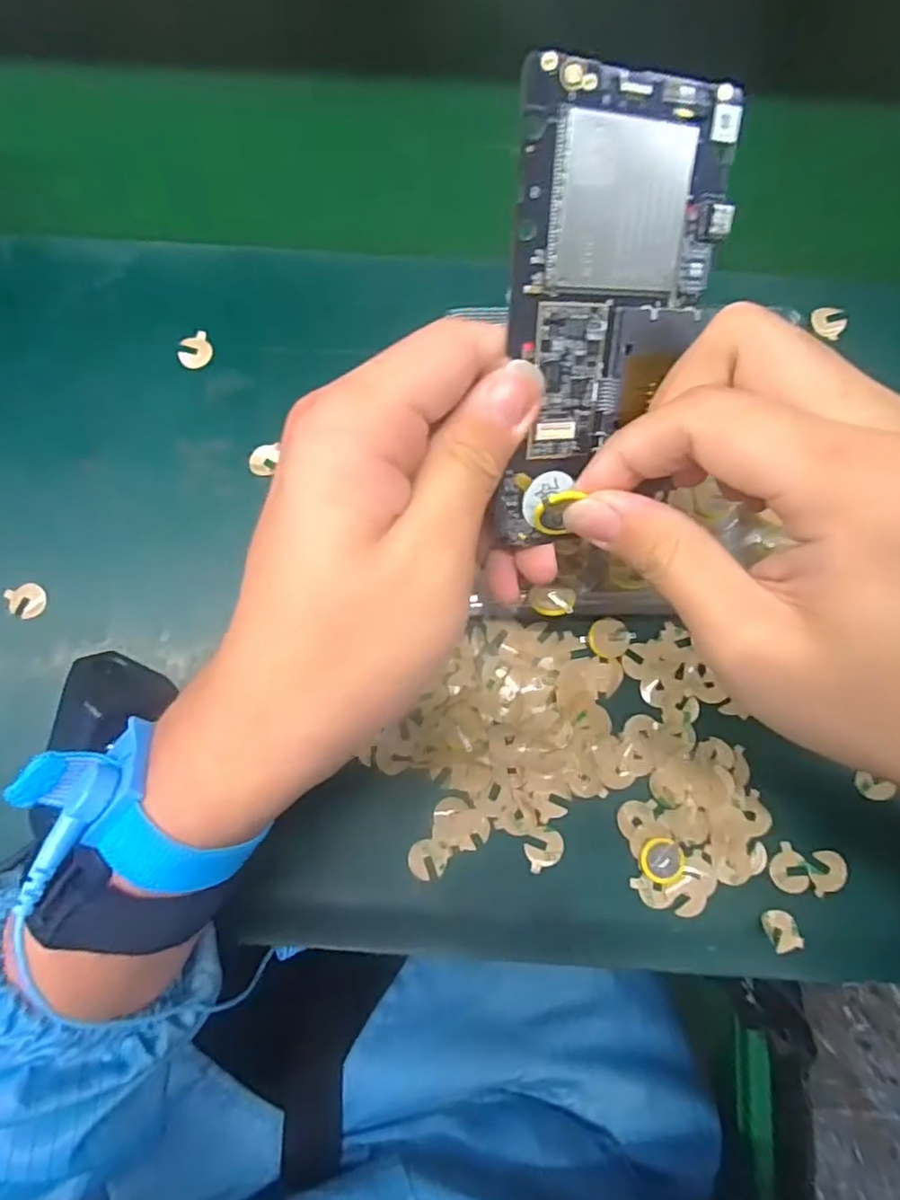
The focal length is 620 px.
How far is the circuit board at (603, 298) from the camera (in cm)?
18.6
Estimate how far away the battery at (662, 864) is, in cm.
28.4
